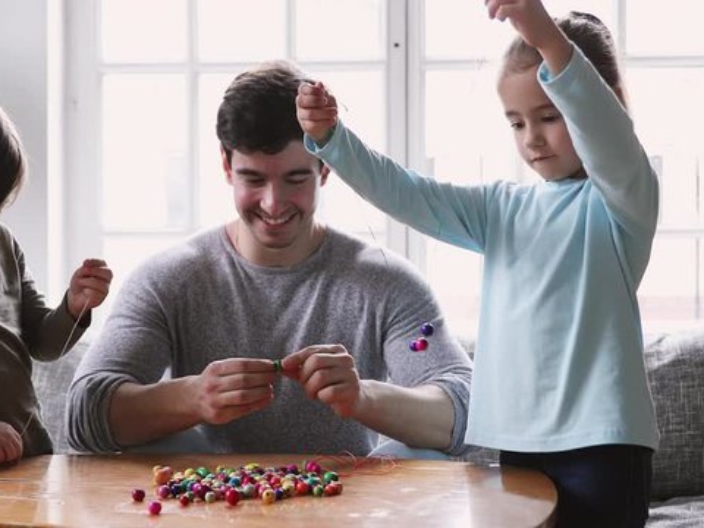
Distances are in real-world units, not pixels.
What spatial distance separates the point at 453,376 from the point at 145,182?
149cm

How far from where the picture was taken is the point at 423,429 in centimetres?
202

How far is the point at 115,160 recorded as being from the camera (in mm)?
3399

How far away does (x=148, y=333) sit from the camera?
2.18 m

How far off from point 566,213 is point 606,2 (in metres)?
1.67

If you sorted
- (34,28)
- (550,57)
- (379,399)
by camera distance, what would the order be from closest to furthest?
(550,57), (379,399), (34,28)

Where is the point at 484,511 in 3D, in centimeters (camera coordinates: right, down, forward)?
(16, 29, 156)

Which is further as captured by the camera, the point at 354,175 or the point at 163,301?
the point at 163,301

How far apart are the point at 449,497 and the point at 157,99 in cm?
197

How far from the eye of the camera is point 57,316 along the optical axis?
208 centimetres

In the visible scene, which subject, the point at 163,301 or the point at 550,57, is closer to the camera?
the point at 550,57

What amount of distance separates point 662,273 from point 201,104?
123 cm

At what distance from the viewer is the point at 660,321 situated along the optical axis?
3.32m

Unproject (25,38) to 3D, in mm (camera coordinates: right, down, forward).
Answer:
(-787, -543, 3176)

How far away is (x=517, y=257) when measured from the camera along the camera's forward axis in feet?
5.80

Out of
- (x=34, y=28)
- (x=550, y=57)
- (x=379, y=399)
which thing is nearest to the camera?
(x=550, y=57)

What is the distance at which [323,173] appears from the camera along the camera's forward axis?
7.38ft

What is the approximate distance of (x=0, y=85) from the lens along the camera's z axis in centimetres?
317

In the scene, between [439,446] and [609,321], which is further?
[439,446]

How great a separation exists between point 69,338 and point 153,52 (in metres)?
1.47

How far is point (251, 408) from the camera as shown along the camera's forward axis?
183 centimetres

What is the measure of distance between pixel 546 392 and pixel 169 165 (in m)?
1.88

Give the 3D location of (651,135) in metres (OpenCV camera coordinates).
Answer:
(0.75, -0.32, 3.31)
